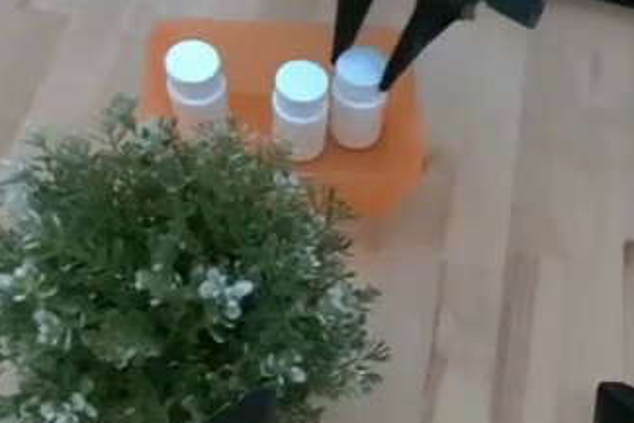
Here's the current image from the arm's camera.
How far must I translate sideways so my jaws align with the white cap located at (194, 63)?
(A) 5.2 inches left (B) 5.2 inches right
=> A
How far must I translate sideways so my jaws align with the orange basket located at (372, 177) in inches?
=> 0.5 inches left
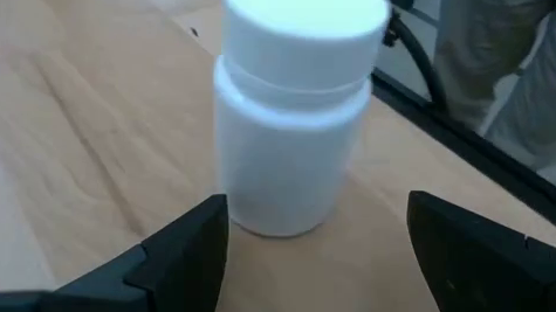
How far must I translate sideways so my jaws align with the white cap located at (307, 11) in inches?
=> 0.2 inches left
